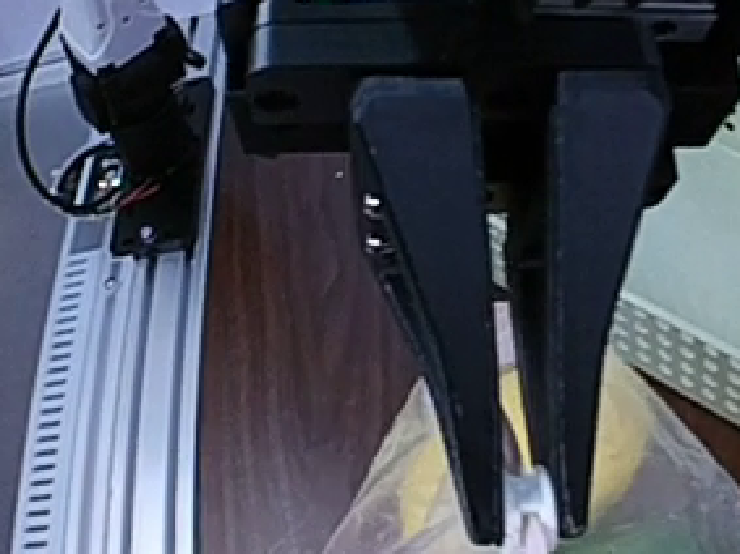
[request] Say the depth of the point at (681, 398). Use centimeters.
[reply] ~48.5 cm
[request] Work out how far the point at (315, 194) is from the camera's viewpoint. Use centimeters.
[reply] ~66.5 cm
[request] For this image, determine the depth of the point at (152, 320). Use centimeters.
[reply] ~62.0 cm
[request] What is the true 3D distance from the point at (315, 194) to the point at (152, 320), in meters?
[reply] ~0.153 m
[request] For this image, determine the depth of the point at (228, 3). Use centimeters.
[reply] ~14.6 cm
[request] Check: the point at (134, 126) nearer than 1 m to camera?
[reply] yes
